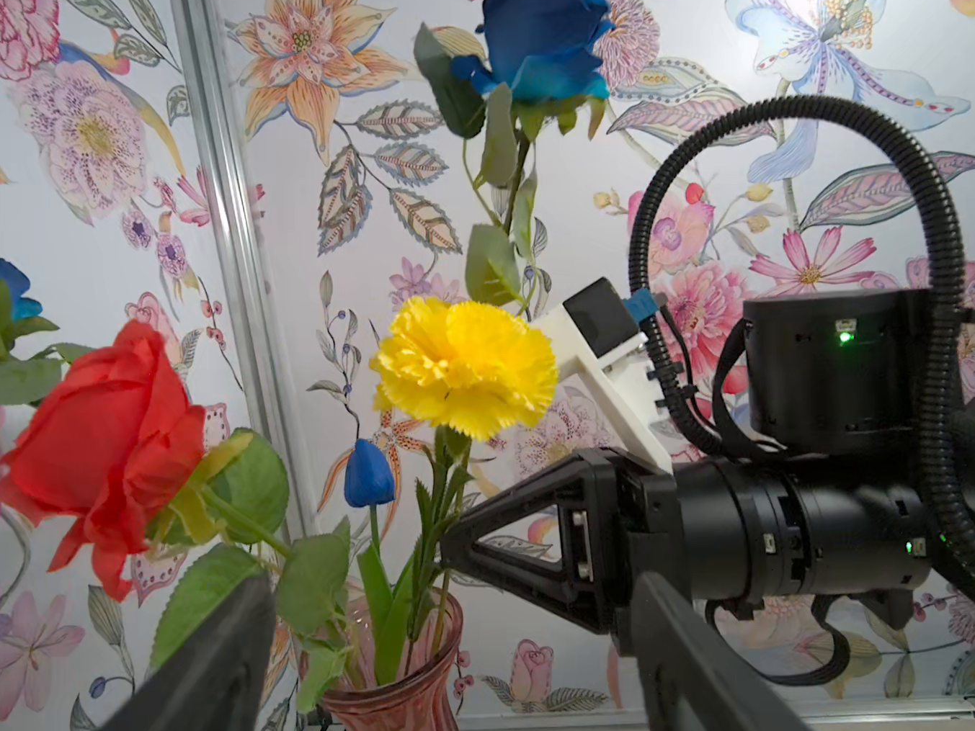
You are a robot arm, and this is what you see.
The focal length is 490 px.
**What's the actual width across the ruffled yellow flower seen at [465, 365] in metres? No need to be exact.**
0.05 m

